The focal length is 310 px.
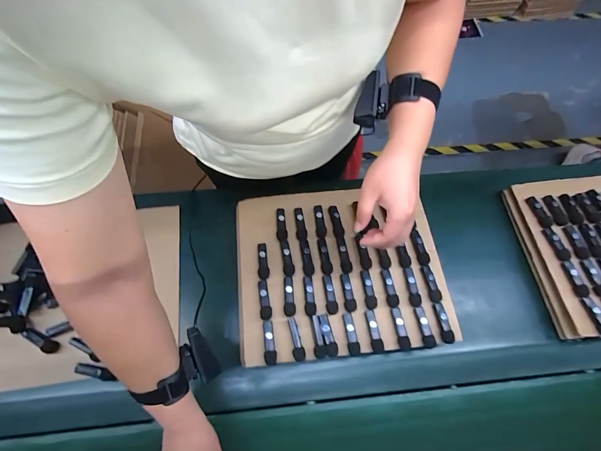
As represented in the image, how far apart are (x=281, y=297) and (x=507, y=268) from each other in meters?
0.45

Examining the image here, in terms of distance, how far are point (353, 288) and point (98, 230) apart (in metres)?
0.38

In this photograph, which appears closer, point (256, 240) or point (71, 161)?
point (71, 161)

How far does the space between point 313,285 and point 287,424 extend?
0.736 ft

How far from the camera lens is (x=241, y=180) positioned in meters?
0.79

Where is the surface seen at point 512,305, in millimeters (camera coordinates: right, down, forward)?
(395, 149, 583)

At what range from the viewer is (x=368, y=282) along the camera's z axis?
1.737 ft

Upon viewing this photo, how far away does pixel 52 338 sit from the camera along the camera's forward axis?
0.52 meters

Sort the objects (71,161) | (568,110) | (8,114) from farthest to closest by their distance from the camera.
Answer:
1. (568,110)
2. (71,161)
3. (8,114)

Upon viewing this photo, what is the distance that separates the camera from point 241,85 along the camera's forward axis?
27.2 centimetres

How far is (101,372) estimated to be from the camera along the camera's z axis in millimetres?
500

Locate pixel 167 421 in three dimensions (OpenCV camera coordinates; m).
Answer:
(-0.167, 0.246, 0.392)

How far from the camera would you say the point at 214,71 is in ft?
0.83

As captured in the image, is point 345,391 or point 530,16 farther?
point 530,16

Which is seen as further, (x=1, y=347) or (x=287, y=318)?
(x=1, y=347)

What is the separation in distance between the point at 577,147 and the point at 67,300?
1951mm

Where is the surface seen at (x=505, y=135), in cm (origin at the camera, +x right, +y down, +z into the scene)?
(109.3, -48.0, 166.7)

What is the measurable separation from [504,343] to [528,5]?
214.2cm

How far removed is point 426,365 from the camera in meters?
0.57

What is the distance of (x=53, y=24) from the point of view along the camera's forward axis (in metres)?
0.17

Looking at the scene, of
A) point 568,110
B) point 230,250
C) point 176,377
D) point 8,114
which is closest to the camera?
point 8,114

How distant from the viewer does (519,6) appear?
1.81m

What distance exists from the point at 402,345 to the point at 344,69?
0.41 meters
